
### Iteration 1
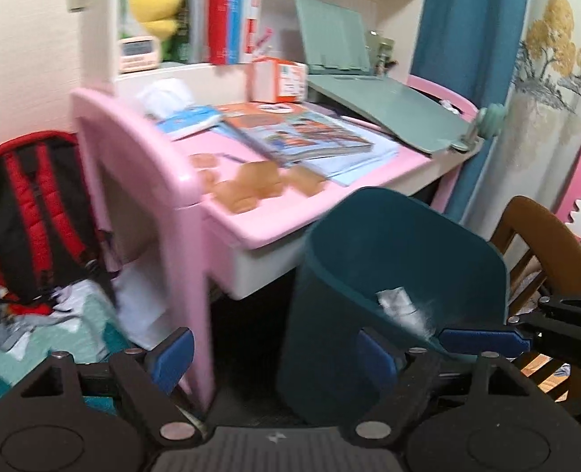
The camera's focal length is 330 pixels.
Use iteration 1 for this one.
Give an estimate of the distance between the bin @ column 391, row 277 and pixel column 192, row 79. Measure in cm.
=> about 49.0 centimeters

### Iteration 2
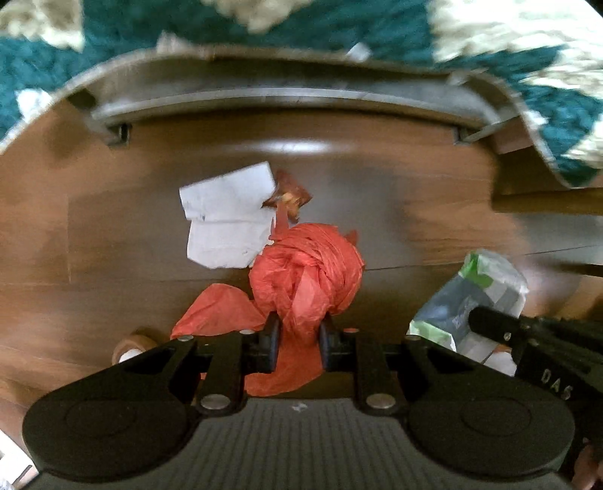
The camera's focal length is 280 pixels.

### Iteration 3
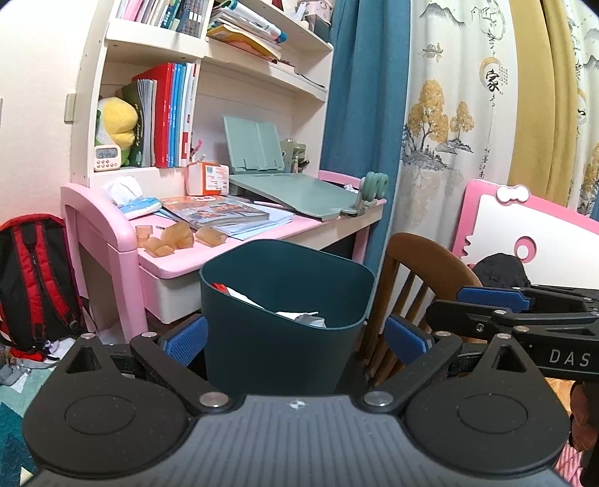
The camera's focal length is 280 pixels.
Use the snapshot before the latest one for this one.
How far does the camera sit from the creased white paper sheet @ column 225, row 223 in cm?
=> about 36.5 centimeters
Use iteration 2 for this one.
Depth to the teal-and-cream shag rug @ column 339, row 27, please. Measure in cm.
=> about 13.6 centimeters
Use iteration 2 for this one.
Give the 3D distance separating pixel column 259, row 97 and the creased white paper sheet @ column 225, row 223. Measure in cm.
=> about 16.8 centimeters
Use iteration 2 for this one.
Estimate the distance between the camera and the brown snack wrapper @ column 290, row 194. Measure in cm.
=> about 35.9 centimeters
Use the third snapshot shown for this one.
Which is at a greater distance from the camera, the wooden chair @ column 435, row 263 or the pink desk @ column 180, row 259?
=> the wooden chair
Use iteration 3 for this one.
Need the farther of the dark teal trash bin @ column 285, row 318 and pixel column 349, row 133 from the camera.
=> pixel column 349, row 133
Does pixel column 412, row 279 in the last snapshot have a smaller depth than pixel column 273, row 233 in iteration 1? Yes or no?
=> no
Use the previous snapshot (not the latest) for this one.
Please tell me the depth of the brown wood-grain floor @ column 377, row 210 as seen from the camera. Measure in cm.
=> about 40.0 centimeters
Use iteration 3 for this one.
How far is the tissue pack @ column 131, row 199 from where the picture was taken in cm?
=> about 55.1 centimeters
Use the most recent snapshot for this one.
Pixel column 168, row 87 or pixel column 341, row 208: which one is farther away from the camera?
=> pixel column 341, row 208
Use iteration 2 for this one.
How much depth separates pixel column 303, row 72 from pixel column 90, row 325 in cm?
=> about 8.7 centimeters
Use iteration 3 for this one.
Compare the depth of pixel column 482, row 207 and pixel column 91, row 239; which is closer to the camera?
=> pixel column 91, row 239
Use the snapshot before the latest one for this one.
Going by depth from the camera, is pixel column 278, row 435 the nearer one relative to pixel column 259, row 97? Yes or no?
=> yes
